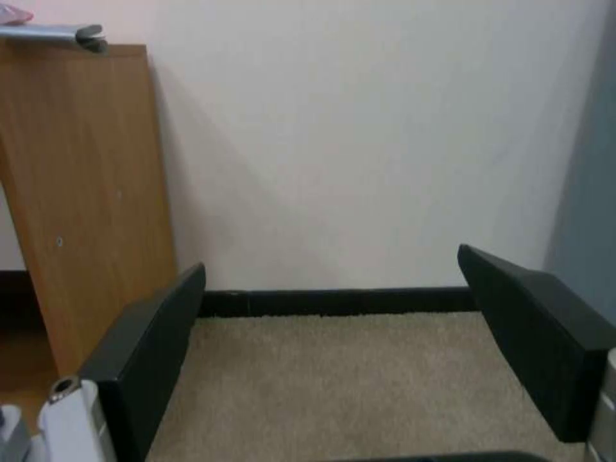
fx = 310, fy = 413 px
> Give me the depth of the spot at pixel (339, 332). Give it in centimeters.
I'd estimate 70.6 cm.
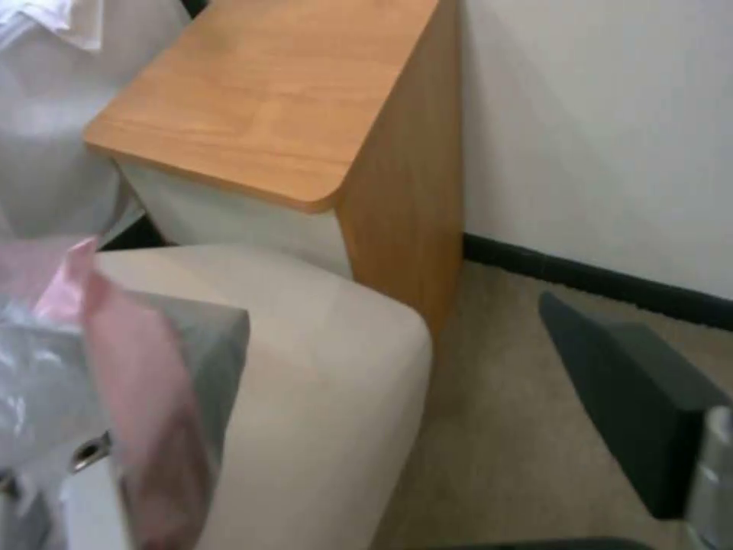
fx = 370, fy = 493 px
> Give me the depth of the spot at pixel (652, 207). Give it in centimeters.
I'd estimate 56.6 cm.
